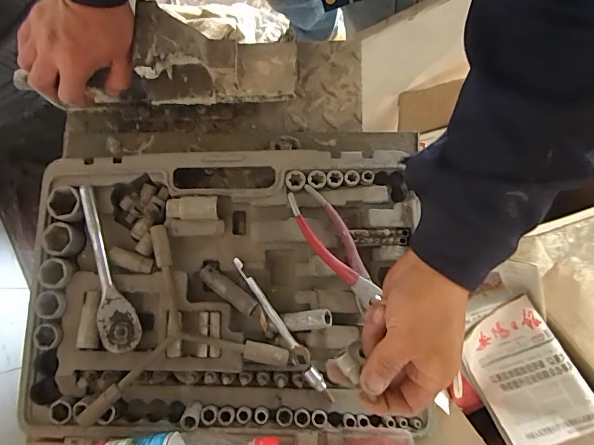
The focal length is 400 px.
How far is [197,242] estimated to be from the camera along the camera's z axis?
491mm

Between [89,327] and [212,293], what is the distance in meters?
0.146

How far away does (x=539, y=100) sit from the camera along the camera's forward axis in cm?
30.3

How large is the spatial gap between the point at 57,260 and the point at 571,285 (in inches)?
41.39

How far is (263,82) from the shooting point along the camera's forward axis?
0.494 metres

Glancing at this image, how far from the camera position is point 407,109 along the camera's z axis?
0.928 metres

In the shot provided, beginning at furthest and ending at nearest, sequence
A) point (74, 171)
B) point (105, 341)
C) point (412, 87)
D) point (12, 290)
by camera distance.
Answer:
point (12, 290)
point (412, 87)
point (74, 171)
point (105, 341)

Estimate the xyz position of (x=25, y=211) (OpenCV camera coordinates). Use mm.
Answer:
(-802, -31, 1121)

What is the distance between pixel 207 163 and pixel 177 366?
0.244m

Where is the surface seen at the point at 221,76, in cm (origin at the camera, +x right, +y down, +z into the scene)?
(-9.4, -17.9, 48.0)

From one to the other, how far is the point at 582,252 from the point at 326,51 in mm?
1185

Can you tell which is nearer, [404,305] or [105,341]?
[404,305]

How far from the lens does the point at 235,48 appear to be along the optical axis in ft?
1.554

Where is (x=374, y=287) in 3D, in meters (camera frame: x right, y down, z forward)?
(0.085, 0.073, 0.467)

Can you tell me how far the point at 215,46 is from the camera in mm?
474

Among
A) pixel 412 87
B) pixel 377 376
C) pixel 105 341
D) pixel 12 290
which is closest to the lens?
pixel 377 376

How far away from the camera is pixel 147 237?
0.485 meters

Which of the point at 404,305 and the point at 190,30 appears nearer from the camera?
the point at 404,305

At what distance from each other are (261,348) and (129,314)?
0.158m

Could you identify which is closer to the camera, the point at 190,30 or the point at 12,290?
the point at 190,30

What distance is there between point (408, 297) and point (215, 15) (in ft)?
4.189

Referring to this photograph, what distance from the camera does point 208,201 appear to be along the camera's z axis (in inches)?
18.65

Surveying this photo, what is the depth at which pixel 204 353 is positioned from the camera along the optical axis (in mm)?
459
